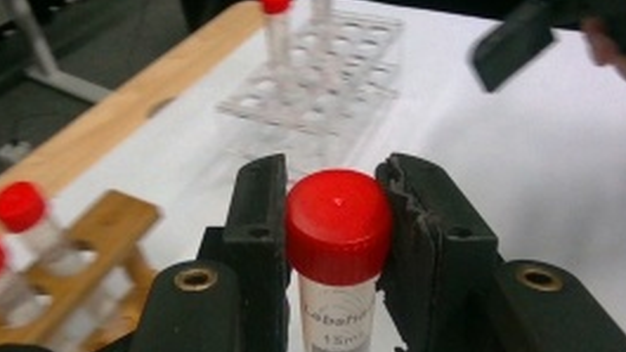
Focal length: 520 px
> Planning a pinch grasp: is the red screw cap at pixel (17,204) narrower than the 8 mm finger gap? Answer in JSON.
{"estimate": false}
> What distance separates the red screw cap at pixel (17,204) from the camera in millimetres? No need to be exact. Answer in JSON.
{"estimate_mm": 207}
